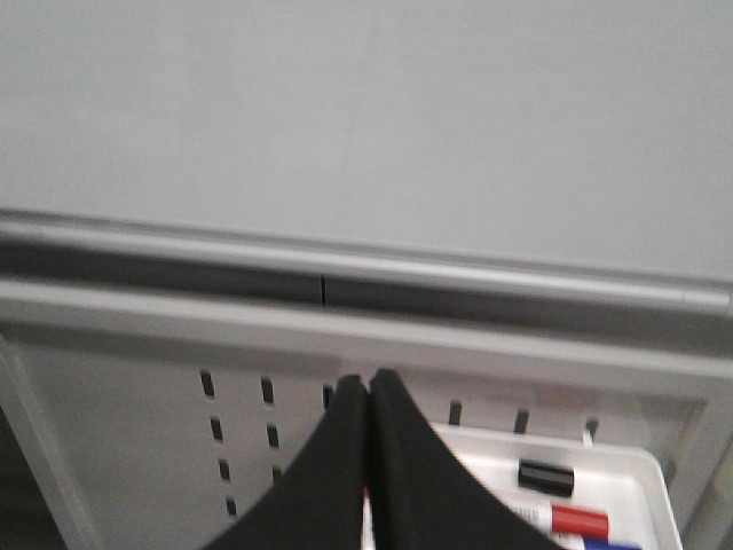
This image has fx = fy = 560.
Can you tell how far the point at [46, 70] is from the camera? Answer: 25.5 cm
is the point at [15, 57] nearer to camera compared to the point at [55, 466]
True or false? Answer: True
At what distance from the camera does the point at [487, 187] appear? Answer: 25.9 cm
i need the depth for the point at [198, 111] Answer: 25.7 cm
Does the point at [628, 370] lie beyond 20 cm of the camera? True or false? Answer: True
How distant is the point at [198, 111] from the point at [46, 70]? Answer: 7.0 cm
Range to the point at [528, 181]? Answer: 25.4 cm
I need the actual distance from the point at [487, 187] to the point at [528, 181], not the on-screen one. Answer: 1.8 cm
